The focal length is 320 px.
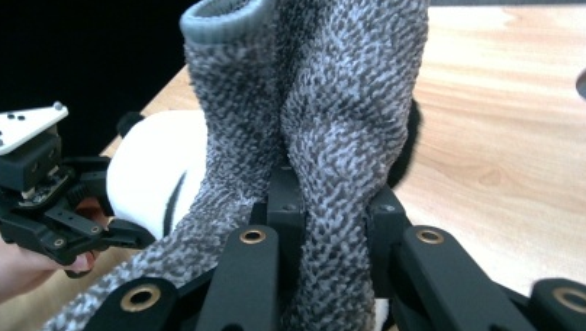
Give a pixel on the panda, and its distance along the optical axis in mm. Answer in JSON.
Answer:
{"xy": [154, 172], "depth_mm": 193}

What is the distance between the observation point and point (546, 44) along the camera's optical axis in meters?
0.266

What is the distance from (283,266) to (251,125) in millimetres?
41

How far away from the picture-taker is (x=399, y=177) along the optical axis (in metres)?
0.255

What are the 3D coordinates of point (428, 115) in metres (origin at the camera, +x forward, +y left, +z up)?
(0.277, -0.120, 0.044)

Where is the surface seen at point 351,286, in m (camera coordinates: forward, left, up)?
(0.074, -0.014, -0.029)

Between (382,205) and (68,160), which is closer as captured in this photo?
(382,205)

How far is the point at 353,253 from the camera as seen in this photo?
0.075m

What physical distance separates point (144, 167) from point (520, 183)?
0.249m

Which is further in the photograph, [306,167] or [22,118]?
[22,118]

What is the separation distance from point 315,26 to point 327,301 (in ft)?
0.233

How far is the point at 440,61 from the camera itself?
1.004 feet

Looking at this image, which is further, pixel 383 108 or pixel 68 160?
pixel 68 160

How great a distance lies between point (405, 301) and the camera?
0.232ft

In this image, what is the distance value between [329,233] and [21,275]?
30.5cm

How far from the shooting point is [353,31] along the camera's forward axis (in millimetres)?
80

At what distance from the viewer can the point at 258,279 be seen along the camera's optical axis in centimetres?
5.8

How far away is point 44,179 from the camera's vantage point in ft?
0.786
